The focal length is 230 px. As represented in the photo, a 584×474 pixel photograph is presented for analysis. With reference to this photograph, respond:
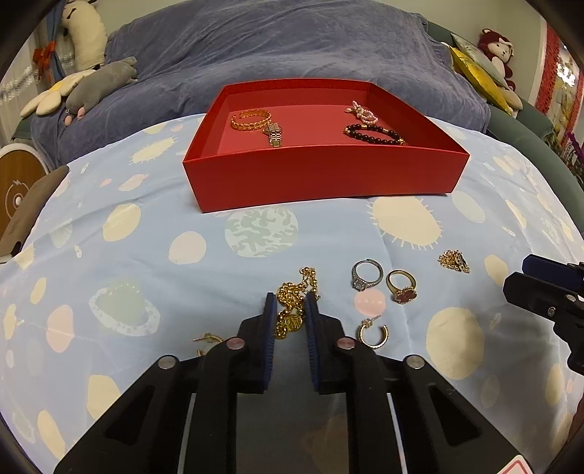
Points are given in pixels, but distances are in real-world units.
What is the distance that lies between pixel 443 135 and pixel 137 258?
0.303 metres

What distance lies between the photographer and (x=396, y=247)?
0.501ft

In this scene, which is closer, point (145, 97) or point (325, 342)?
point (325, 342)

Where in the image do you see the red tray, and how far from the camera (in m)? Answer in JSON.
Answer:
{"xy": [321, 174], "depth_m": 0.157}

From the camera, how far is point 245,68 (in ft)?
1.932

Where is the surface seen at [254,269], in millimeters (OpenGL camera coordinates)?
(-24, -15, -141)

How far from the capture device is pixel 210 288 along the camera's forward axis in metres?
0.132

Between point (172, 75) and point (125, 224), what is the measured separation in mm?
918

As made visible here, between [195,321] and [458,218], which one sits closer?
[195,321]

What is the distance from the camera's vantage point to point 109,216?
0.169 metres

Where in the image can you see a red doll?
(498,51)

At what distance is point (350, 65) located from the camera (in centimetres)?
65.2

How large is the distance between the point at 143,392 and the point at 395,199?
212mm

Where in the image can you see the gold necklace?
(292,306)

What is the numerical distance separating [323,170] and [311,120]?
170mm

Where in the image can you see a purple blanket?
(292, 48)

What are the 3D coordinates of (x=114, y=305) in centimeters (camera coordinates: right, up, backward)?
(-12.7, -4.2, -11.8)

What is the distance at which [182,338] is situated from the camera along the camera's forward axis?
111 mm

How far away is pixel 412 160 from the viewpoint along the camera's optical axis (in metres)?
0.153

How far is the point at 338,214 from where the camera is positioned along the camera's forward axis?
17.0 cm

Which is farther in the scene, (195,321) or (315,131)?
(315,131)

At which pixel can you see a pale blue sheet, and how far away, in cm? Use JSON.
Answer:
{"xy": [146, 226], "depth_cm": 16.2}
